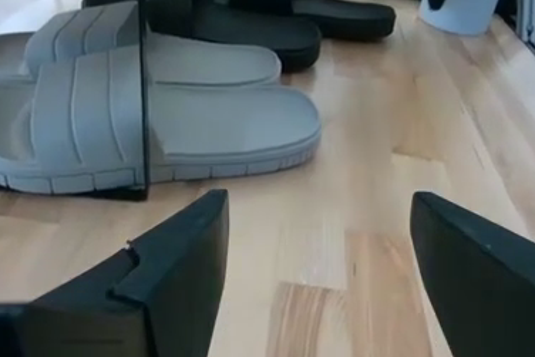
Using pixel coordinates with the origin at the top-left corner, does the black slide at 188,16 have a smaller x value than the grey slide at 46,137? no
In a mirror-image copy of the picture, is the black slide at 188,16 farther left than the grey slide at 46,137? yes
